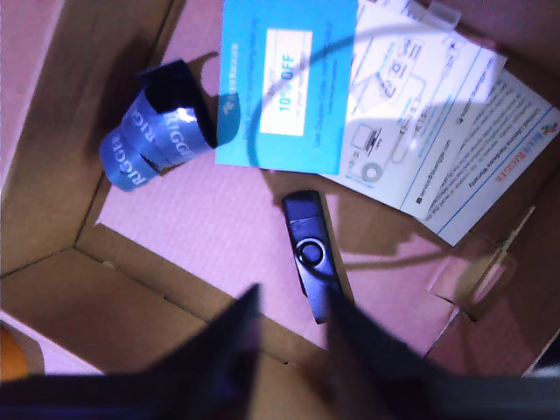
Tell me which of the spot at (234, 265) and the spot at (11, 219) sits nearer to the lens.
=> The spot at (11, 219).
Tell me which of the spot at (297, 334) and the spot at (74, 336) sits nearer to the lens.
=> The spot at (74, 336).
Range to the spot at (518, 249)?
=> 7.2 in.
Please verify whether the lens is less than 3.6 in from the spot at (474, 178).
=> No.
the spot at (500, 249) further than 13 in from cam
=> No.
Compute the norm of the vector from the spot at (297, 334) to the spot at (474, 178).
=> 4.8 in.
